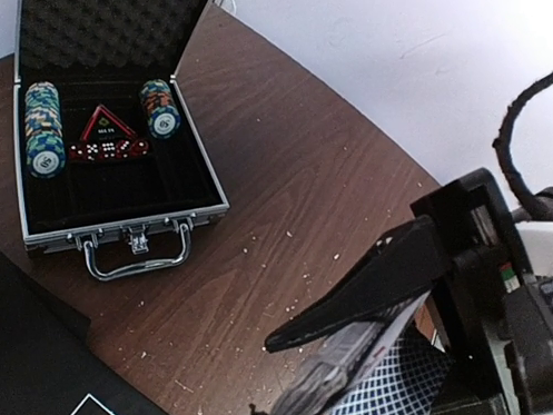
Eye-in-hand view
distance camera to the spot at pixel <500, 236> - 11.4 centimeters
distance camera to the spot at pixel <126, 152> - 38.1 centimeters
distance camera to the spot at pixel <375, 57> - 70.5 centimeters
